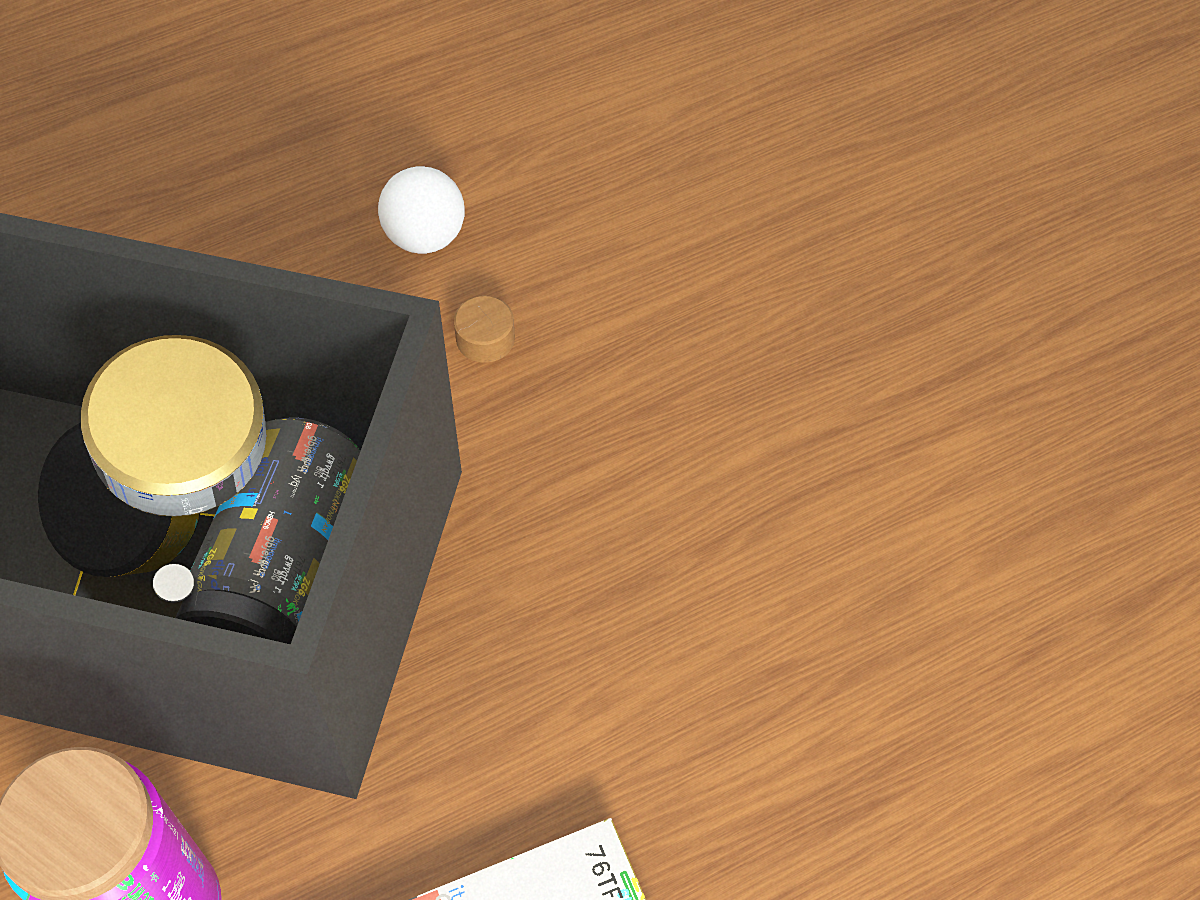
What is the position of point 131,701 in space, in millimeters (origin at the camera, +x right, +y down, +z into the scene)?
(-227, 122, 767)

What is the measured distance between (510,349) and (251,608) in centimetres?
28.0

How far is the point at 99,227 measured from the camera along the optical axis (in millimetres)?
1007

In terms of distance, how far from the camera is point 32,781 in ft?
2.19

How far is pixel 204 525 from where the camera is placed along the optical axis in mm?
888

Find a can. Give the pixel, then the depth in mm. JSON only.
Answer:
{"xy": [174, 425], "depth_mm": 754}

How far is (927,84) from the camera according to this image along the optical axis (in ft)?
3.53

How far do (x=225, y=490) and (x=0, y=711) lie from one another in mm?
195

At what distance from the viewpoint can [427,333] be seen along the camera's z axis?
0.76 m

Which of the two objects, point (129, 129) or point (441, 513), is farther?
point (129, 129)

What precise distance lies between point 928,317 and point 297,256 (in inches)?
15.55

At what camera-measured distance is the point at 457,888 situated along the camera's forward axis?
2.541ft

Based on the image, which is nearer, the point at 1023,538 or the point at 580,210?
the point at 1023,538

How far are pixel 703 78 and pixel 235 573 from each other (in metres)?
0.51

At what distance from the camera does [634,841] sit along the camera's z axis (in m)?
0.81

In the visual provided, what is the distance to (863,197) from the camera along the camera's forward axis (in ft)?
3.36

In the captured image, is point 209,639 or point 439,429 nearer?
point 209,639

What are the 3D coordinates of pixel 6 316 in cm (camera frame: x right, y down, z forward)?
(-32.3, -7.3, 86.4)
